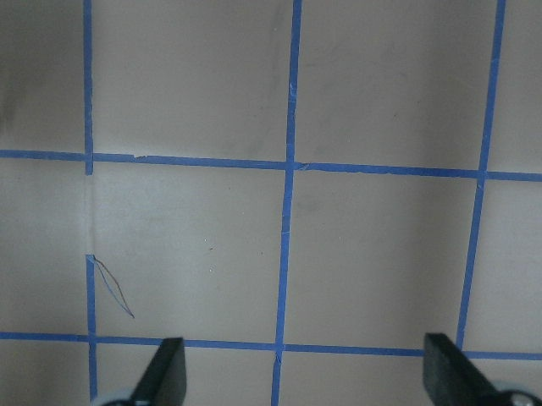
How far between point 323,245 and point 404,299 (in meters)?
0.129

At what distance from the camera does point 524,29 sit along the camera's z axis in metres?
0.461

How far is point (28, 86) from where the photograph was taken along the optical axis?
1.534ft

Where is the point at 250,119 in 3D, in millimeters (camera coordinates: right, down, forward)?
(-27, -101, 475)

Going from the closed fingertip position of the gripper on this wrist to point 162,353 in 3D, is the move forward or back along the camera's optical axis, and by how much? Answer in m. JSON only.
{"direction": "back", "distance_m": 0.029}

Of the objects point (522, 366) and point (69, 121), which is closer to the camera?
point (69, 121)

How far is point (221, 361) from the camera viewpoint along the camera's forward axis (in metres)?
0.525

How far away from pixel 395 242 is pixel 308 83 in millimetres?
225

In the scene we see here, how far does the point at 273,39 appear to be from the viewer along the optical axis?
461 mm

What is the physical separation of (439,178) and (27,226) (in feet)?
1.700

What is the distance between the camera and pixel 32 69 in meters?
0.464

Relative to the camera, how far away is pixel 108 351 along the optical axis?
521 mm

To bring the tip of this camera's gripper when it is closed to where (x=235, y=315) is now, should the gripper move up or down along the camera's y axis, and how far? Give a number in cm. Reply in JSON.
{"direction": "down", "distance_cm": 8.9}

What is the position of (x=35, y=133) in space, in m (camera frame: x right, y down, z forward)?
(-0.288, -0.085, 0.476)

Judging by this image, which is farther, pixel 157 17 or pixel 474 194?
pixel 474 194

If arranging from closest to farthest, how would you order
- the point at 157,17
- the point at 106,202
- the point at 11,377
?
1. the point at 157,17
2. the point at 106,202
3. the point at 11,377

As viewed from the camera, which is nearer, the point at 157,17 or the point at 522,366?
the point at 157,17

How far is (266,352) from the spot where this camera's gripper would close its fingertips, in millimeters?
389

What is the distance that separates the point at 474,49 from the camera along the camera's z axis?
18.28 inches

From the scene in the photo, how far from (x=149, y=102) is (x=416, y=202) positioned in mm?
349

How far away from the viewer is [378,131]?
47.9 centimetres

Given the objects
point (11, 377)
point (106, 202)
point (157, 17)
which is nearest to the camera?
point (157, 17)

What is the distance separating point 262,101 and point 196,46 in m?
0.100

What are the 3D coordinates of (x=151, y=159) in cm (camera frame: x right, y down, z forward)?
(-14.9, -5.3, 48.2)

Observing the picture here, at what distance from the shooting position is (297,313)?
20.25 inches

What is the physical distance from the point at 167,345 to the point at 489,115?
0.478m

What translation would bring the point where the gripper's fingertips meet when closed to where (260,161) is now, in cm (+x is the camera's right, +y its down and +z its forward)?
(-2.7, -10.9, 32.3)
